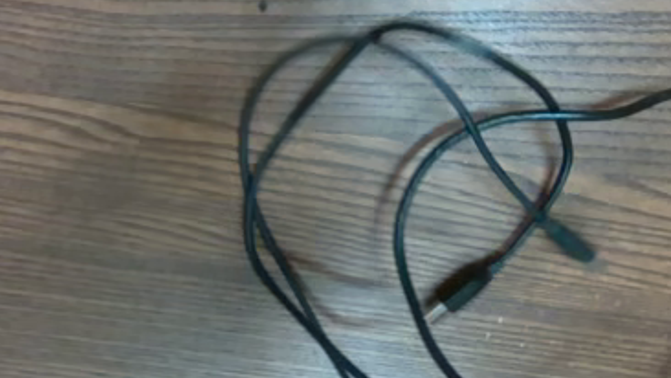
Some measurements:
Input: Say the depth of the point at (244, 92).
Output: about 28.8 cm
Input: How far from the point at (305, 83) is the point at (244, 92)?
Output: about 2.9 cm
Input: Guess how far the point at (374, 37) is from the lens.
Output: about 28.3 cm
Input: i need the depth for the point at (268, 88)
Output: about 28.8 cm
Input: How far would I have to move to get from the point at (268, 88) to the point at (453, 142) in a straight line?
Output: about 9.2 cm
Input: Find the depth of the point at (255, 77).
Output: about 28.7 cm
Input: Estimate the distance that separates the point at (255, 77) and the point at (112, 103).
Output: about 6.8 cm
